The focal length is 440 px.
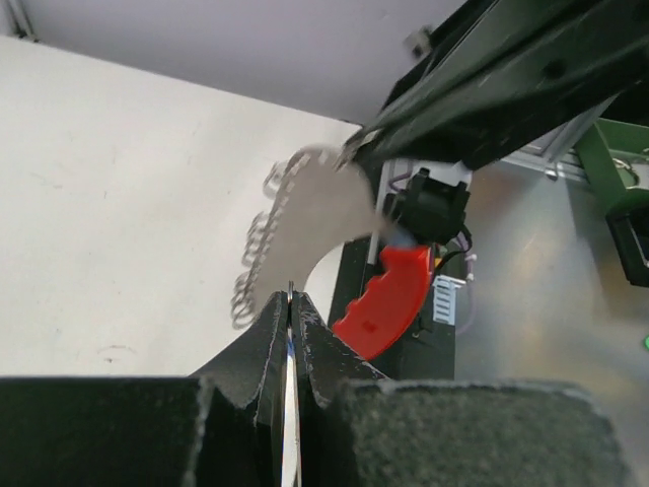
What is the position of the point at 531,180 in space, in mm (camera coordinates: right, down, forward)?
(356, -109, 778)

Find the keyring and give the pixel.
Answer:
[256, 256]

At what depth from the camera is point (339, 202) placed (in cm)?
19.1

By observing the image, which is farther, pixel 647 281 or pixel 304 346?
pixel 647 281

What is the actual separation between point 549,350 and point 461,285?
5.40 inches

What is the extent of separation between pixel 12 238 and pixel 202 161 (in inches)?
10.93

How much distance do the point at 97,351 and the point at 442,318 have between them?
1.404 ft

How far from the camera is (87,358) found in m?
0.474

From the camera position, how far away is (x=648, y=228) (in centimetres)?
73.4

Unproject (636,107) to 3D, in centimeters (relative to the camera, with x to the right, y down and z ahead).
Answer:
(132.0, -57.8, 193.4)

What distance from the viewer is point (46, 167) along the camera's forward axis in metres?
0.612

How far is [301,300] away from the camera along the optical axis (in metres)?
0.131

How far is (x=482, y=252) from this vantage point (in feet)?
2.197

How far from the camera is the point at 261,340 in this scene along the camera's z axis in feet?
0.319

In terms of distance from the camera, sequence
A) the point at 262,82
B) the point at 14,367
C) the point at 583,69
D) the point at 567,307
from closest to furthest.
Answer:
the point at 583,69 < the point at 14,367 < the point at 567,307 < the point at 262,82

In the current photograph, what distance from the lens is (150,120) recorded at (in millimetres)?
703

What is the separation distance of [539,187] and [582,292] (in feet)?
0.662

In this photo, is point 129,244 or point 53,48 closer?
point 129,244
